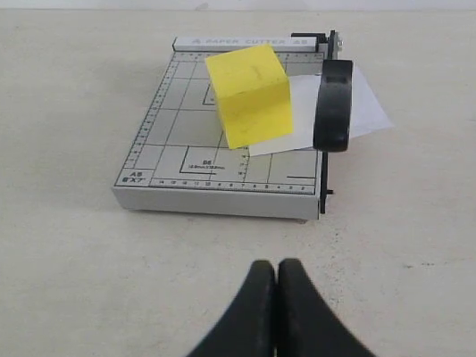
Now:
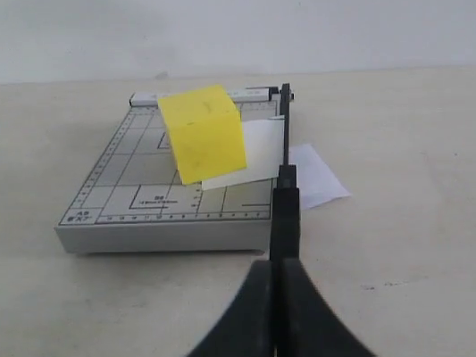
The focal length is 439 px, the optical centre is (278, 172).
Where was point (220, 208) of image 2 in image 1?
[266, 178]
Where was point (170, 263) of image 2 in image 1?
[217, 225]
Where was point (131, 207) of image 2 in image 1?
[181, 171]
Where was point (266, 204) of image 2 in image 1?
[311, 178]
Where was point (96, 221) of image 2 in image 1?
[150, 184]
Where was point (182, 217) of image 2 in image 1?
[230, 185]
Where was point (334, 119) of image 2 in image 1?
[382, 71]
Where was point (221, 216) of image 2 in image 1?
[267, 187]
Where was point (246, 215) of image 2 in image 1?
[290, 188]
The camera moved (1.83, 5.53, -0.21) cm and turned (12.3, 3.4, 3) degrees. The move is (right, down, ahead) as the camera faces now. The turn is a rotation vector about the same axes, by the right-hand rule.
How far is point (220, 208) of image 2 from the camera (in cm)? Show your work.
Match in image 1: (266, 178)
Lens distortion: small
Without the rotation = (266, 178) rotated by (-12.3, -3.4, -3) degrees = (242, 276)
Disparity in y = 276 - 208 = 68 px
Pixels from centre = 276 - 172 = 104 px
Depth = (focal length * move down - pixels from centre * move ahead) / disparity = (439 * 5.53 - 104 * (-0.21)) / 68 = (2427.67 - (-21.84)) / 68 = 2449.51 / 68 = 36.0 cm
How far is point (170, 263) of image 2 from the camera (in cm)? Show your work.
Match in image 1: (217, 225)
Lens distortion: small
Without the rotation = (217, 225) rotated by (-12.3, -3.4, -3) degrees = (192, 330)
Disparity in y = 330 - 263 = 67 px
Pixels from centre = 330 - 172 = 158 px
Depth = (focal length * move down - pixels from centre * move ahead) / disparity = (439 * 5.53 - 158 * (-0.21)) / 67 = (2427.67 - (-33.18)) / 67 = 2460.85 / 67 = 36.7 cm
